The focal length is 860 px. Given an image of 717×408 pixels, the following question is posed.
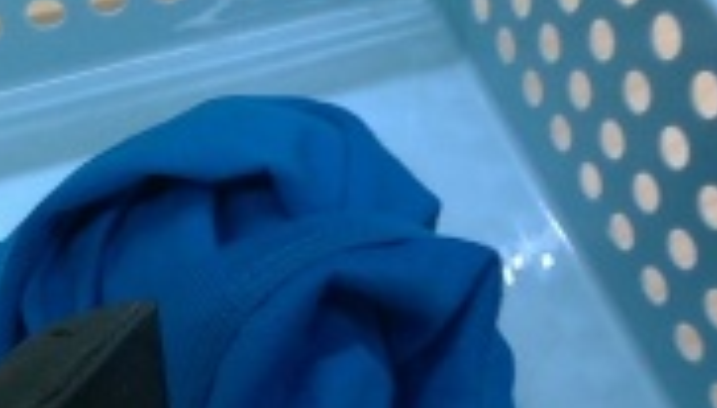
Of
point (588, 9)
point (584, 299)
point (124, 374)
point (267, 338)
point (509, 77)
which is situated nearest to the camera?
point (124, 374)

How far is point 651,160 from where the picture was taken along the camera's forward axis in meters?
0.177

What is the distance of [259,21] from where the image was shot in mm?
248

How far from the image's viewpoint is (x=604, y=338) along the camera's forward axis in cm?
20.1

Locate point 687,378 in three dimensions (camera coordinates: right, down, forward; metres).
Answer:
(0.073, 0.039, 0.182)

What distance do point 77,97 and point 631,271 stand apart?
148 mm

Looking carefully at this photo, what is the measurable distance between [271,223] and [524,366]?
0.088 metres

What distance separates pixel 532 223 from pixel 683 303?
51 millimetres

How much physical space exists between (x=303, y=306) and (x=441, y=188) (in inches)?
4.48

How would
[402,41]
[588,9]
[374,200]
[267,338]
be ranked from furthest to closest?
[402,41] > [588,9] > [374,200] > [267,338]

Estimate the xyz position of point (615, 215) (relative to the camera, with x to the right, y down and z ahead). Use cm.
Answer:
(6.0, 0.3, 19.5)

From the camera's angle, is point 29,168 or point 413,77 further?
point 413,77

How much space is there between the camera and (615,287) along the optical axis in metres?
0.202

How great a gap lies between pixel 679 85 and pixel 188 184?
0.093 meters

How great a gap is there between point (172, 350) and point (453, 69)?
0.144 m

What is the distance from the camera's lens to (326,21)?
253 mm

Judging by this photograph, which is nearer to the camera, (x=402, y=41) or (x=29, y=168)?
(x=29, y=168)

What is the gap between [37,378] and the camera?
0.078 m

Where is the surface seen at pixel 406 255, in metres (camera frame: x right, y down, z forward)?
(0.007, 0.008, 0.125)

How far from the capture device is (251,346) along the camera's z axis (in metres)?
0.115

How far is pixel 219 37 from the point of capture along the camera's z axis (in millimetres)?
247

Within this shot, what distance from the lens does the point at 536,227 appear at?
0.717 feet

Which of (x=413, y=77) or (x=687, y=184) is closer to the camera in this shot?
(x=687, y=184)
